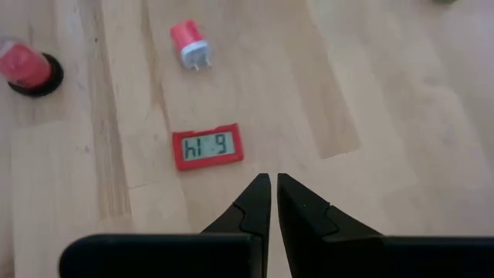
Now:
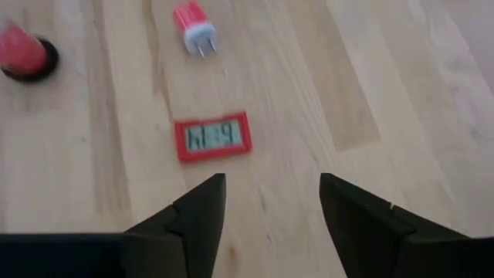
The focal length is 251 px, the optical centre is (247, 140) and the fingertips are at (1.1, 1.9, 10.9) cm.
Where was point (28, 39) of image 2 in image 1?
[35, 57]
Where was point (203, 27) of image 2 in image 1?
[199, 45]
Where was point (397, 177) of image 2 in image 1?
[374, 184]
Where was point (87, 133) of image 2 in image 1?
[90, 144]
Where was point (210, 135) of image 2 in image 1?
[205, 145]
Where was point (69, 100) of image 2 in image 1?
[73, 112]
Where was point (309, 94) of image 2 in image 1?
[296, 106]
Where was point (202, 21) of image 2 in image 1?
[198, 39]
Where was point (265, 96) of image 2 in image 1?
[255, 109]
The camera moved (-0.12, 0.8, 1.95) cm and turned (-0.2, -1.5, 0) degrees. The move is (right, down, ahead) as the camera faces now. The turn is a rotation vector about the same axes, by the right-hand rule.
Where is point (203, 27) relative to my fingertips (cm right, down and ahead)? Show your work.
In image 1: (199, 45)
Lens distortion: small
Corrected for the turn = (199, 45) rotated by (0.2, 1.5, 0) degrees = (206, 44)
Parallax in y = 44 − 27 = 17 px
Pixels from centre = 44 − 140 = -96 px
Depth = (focal length × move down − pixels from centre × move ahead) / parallax = (251 × 0.8 − (-96) × 1.95) / 17 = (200.8 − (-187.2)) / 17 = 388 / 17 = 22.8 cm
Right of the camera = (x − centre x) × depth / focal length = (203 − 247) × 22.8 / 251 = -4.0 cm
Down from the camera = (y − centre y) × depth / focal length = (27 − 140) × 22.8 / 251 = -10.3 cm
From the fingertips = (right, down, depth) − fingertips = (-4.0, -10.3, 22.8) − (1.1, 1.9, 10.9) = (-5.1, -12.2, 11.9) cm
If I closed now, would that point be between the fingertips? no
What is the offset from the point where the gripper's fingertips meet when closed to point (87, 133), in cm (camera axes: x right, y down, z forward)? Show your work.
In image 1: (90, 144)
Lens distortion: small
Corrected for the turn = (90, 144) rotated by (0.2, 1.5, 0) degrees = (99, 143)
Parallax in x = 99 − 87 = 12 px
Pixels from centre = 99 − 247 = -148 px
Depth = (focal length × move right − pixels from centre × move ahead) / parallax = (251 × (-0.12) − (-148) × 1.95) / 12 = (-30.12 − (-288.6)) / 12 = 258.48 / 12 = 21.5 cm
Right of the camera ≈ -13.8 cm
Down from the camera ≈ -0.5 cm
From the fingertips = (right, down, depth) − fingertips = (-13.8, -0.5, 21.5) − (1.1, 1.9, 10.9) = (-14.9, -2.4, 10.6) cm
If I closed now, would that point be between the fingertips? no
